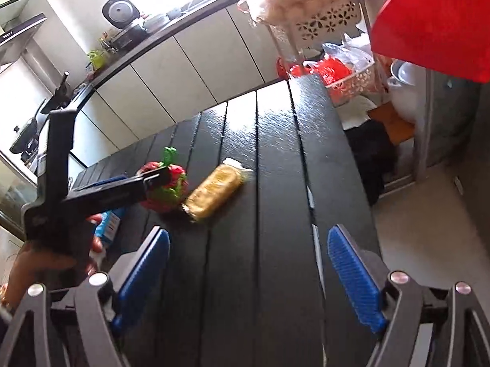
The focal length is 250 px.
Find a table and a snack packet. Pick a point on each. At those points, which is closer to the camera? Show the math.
Table: pixel (273, 257), depth ~ 22.4 cm
Snack packet: pixel (215, 192), depth ~ 29.7 cm
Depths: 22.4 < 29.7
Closer to the camera: table
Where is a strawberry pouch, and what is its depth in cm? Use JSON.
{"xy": [165, 188], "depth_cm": 29.6}
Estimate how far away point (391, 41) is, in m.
0.433
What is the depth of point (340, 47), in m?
0.921
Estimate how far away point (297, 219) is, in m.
0.240
